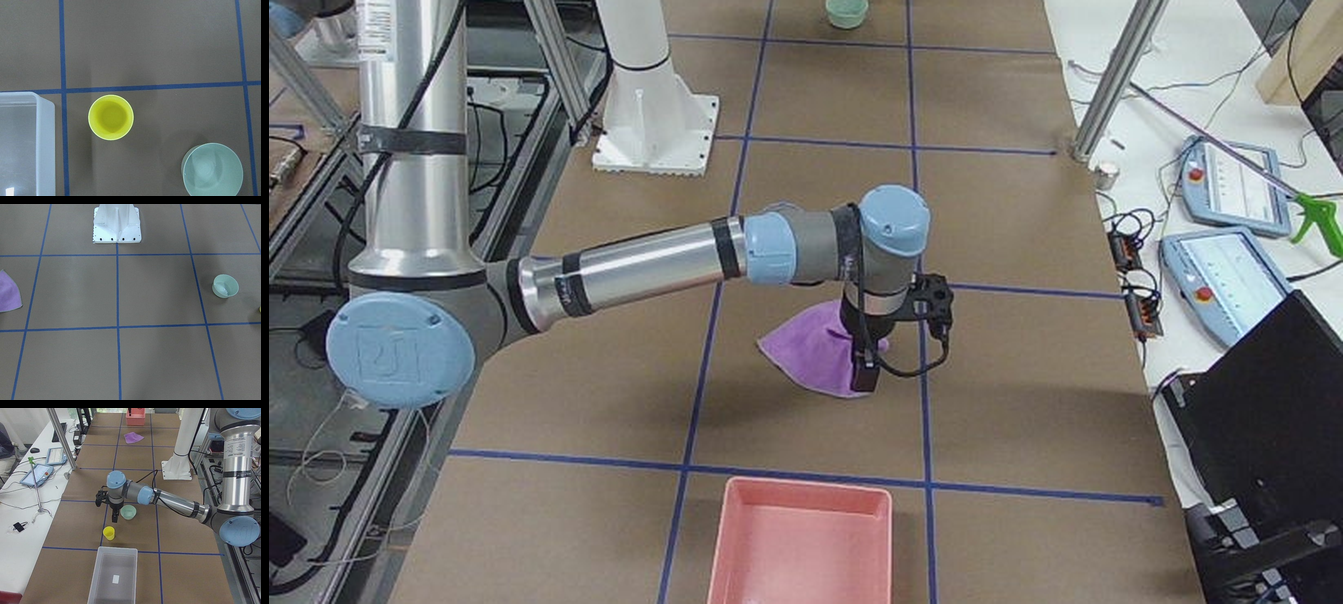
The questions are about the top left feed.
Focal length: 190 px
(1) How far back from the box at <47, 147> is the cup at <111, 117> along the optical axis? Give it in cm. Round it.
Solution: approx. 6 cm
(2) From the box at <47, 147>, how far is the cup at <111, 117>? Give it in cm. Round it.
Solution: approx. 13 cm
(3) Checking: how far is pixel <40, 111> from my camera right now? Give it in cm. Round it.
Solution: approx. 31 cm
